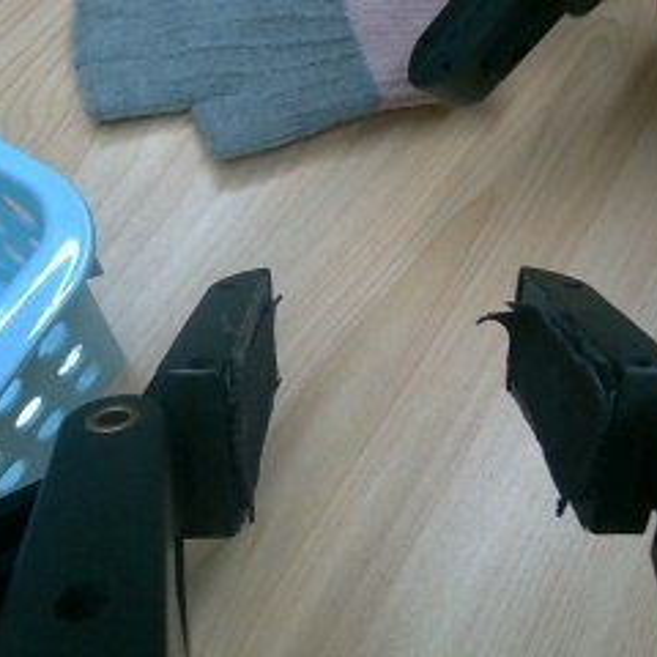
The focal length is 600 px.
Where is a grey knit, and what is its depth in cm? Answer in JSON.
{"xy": [253, 61], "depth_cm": 22.5}
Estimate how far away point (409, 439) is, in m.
0.187
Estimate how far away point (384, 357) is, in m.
0.196
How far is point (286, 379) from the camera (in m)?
0.189
